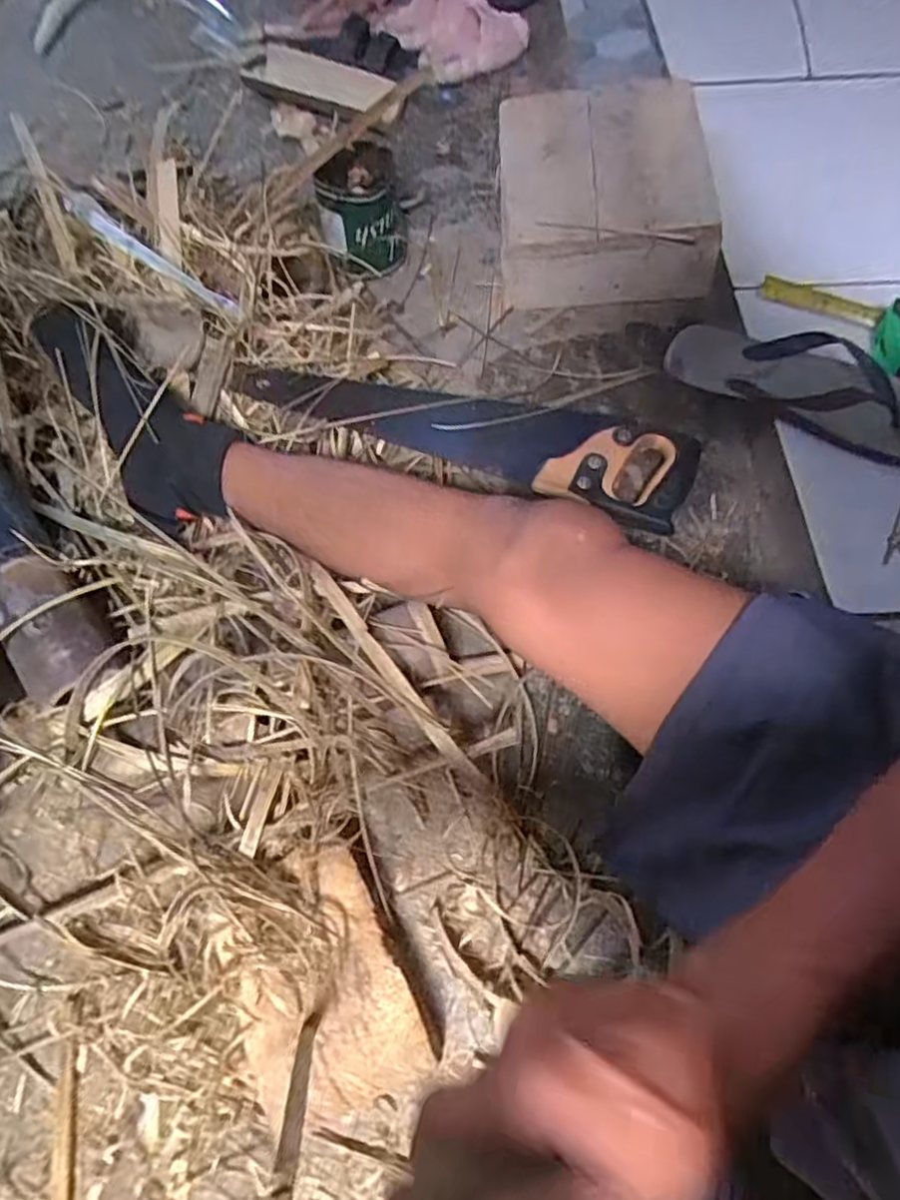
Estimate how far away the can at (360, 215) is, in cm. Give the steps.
Edge pixels: (357, 141), (383, 275)
Actual size ≈ 16.5 cm
Size in pixels = sqrt((383 - 357)^2 + (275 - 141)^2) = 136 px
Focal length ≈ 700 px
Distance from the camera = focal length * actual size / size in pixels = 700 * 16.5 / 136 = 84.9 cm
